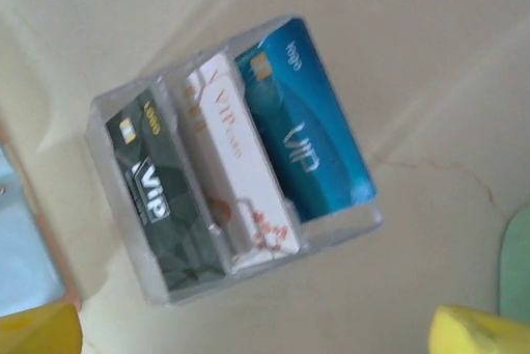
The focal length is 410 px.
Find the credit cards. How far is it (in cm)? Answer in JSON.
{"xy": [309, 137], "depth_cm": 17.8}
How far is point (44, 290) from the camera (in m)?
0.209
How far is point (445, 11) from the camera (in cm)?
25.0
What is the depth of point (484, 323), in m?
0.079
